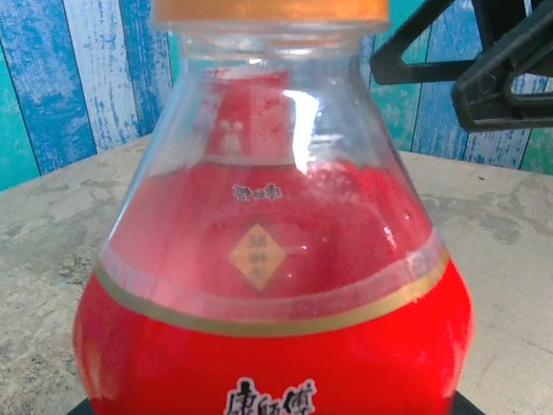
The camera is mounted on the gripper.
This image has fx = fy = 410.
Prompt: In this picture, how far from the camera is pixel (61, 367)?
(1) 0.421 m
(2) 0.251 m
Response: 2

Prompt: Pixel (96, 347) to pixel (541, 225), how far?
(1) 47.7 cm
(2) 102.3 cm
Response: 1

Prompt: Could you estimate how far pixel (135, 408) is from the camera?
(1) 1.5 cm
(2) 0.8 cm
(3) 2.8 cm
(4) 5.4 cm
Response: 4

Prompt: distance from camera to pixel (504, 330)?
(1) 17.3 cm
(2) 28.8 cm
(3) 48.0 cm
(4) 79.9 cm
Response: 2

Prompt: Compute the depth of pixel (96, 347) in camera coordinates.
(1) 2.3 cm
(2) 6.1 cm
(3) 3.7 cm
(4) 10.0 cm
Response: 2

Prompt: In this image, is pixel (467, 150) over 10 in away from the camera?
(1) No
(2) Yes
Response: 2

